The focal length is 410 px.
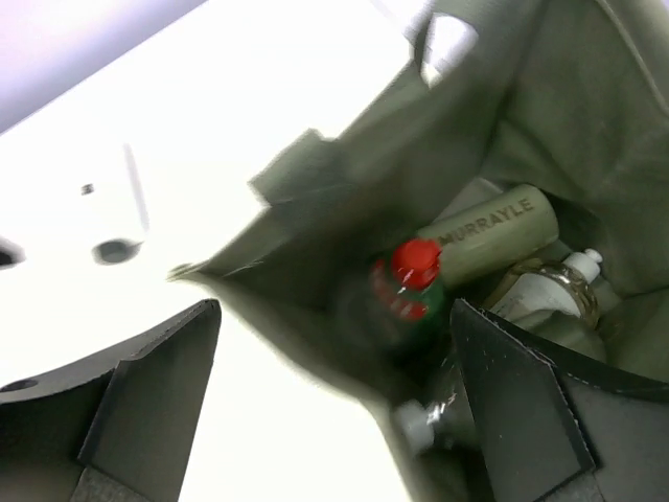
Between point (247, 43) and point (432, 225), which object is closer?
point (432, 225)

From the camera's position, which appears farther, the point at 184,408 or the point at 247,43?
the point at 247,43

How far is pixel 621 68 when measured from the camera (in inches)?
8.67

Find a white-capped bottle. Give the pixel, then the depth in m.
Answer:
[559, 283], 0.389 m

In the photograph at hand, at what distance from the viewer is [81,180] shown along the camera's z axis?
22.43 inches

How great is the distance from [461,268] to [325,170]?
246 mm

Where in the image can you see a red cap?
(413, 283)

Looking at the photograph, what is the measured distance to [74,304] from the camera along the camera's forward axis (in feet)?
1.684

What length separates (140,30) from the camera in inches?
25.12

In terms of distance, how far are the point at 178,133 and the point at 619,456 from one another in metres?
0.606

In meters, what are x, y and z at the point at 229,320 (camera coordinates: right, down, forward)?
(-0.127, 0.076, 0.476)

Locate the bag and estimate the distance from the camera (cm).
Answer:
(585, 105), 26.0 cm

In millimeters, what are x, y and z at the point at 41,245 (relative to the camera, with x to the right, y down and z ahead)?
(-402, -14, 548)

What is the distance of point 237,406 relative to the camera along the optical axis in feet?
1.461

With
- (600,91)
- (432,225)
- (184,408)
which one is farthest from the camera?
(432,225)

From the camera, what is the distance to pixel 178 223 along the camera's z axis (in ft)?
1.721

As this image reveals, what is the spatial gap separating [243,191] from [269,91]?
154 millimetres

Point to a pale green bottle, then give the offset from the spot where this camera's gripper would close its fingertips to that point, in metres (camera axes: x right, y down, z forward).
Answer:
(491, 235), offset (0.155, -0.039, 0.259)

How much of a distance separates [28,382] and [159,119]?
1.908ft

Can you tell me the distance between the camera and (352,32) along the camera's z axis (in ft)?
1.886

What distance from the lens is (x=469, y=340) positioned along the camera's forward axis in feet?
0.425
